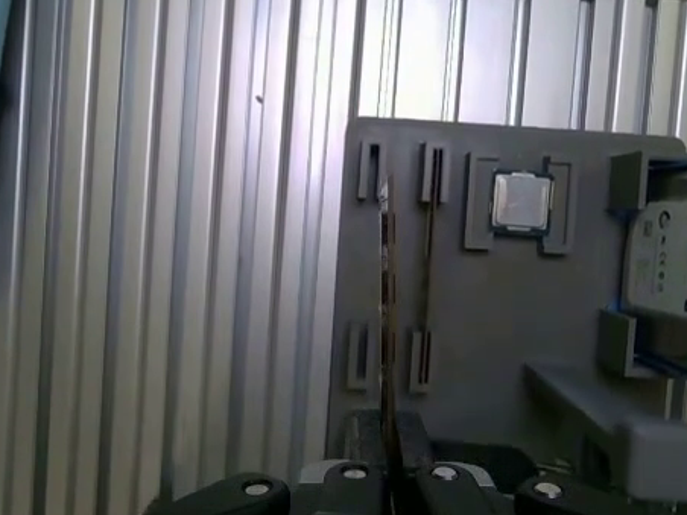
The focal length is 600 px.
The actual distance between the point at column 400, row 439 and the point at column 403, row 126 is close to 25 centimeters.
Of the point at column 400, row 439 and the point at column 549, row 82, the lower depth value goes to the point at column 400, row 439.
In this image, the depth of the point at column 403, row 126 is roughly 35 centimeters.
